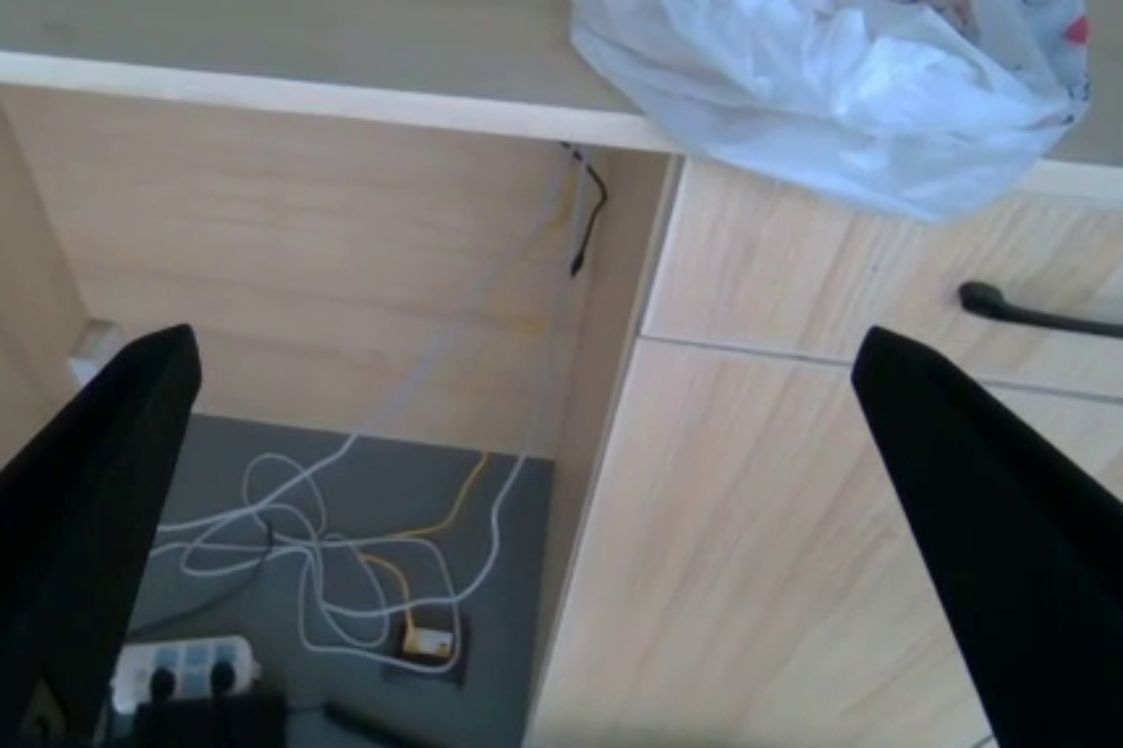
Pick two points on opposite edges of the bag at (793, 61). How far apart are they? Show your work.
True size ≈ 23.6 cm
Endpoints: (585, 61), (1087, 61)
Size in the image = 1087 − 585 = 502 px
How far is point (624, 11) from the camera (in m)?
0.384
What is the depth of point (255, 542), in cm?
126.2
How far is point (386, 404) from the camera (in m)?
1.305
